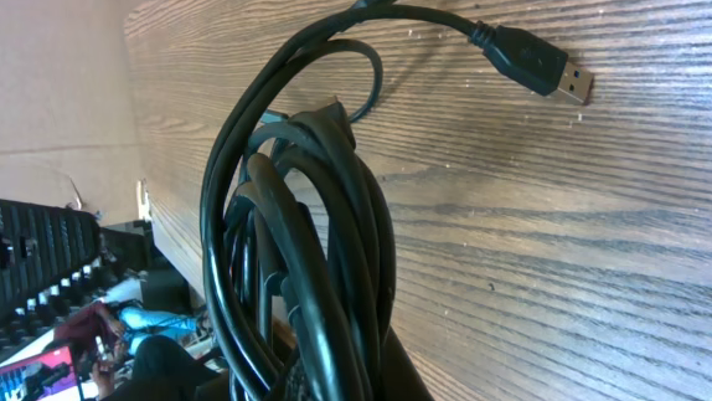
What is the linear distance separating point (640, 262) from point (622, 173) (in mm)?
34

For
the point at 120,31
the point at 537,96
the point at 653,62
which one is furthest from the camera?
the point at 120,31

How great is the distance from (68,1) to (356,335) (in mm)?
847

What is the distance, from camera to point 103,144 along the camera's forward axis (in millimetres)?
740

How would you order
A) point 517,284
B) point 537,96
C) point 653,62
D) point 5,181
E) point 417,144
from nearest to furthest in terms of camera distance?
point 653,62
point 537,96
point 517,284
point 417,144
point 5,181

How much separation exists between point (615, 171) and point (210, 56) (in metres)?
0.400

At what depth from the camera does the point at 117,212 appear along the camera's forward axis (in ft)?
2.573

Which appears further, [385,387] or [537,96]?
[537,96]

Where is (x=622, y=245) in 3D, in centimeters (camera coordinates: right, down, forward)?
(10.1, 1.7, 15.1)

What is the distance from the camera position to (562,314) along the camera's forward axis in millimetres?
174

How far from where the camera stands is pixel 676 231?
0.136 m

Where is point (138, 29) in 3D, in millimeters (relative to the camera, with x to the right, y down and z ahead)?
(-346, -272, 634)

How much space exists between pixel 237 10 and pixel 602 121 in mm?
322

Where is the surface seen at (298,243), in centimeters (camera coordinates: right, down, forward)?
(-1.0, 0.8, 7.3)

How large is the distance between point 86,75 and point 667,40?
2.728 feet

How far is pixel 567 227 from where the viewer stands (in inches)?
6.51

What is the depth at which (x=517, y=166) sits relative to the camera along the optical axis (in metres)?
0.177

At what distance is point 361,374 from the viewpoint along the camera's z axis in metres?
0.064

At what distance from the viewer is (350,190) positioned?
86mm

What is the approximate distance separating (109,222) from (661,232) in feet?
2.840

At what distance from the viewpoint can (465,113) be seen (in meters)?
0.194

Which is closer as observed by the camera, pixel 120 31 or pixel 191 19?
pixel 191 19

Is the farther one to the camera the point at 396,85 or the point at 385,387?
the point at 396,85
